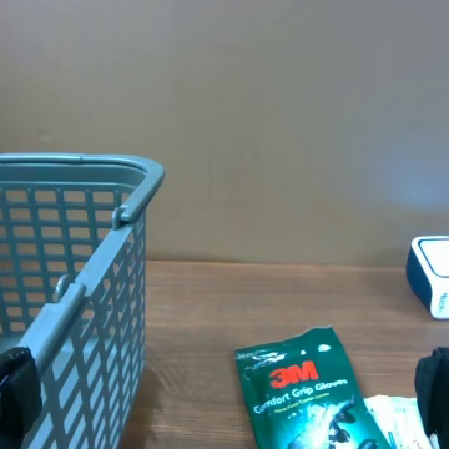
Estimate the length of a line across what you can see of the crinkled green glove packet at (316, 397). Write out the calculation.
Real size ≈ 12.7 cm
Edge pixels: (250, 416), (358, 386)
Size in pixels = √((358 − 250)² + (416 − 386)²) = 112 px
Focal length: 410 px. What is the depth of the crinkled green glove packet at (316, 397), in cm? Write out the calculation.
Distance from the camera = focal length × real size / size in pixels = 410 × 12.7 / 112 = 46.5 cm
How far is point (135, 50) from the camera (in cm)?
64.2
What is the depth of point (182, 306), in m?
0.667
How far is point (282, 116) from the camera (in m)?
0.670
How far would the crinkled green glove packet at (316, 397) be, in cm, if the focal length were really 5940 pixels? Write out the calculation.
Distance from the camera = focal length × real size / size in pixels = 5940 × 12.7 / 112 = 673.6 cm
